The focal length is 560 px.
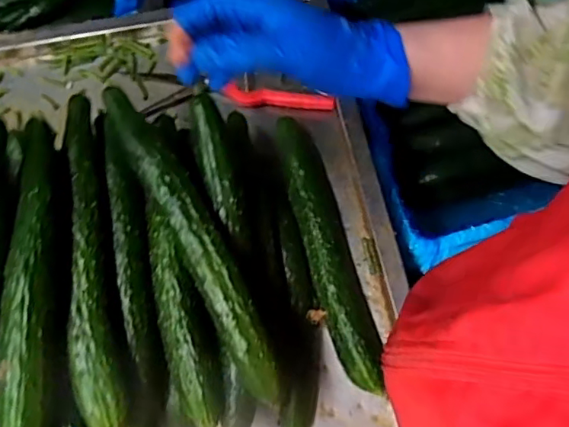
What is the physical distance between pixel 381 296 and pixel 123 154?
258 millimetres

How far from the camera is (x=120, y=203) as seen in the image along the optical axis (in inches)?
17.31

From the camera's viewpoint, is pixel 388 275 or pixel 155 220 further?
pixel 388 275

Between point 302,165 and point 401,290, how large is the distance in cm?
14.6

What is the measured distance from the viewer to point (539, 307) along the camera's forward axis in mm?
235

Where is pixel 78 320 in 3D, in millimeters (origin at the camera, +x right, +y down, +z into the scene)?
(-141, 73, 381)

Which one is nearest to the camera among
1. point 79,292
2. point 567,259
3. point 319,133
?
point 567,259

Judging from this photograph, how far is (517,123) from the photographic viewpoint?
375 millimetres

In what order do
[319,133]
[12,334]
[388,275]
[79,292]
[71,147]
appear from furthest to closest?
[319,133], [388,275], [71,147], [79,292], [12,334]

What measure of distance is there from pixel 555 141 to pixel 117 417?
1.149ft

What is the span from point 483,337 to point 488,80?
0.602 feet

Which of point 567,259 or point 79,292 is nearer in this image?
point 567,259

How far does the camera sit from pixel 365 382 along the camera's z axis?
0.457m

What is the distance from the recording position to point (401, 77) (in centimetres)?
36.8

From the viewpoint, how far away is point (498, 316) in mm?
252

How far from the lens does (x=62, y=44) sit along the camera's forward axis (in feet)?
2.045

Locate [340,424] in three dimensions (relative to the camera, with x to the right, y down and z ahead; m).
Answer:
(0.048, 0.179, 0.473)

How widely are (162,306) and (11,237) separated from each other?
11.6 cm

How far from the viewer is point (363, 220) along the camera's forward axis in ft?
1.735

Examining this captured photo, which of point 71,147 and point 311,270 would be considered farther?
point 311,270

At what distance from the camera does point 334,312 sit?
472mm

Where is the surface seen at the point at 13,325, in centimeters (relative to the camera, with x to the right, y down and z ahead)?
(-17.1, 7.0, 35.2)

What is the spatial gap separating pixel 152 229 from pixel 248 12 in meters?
0.189
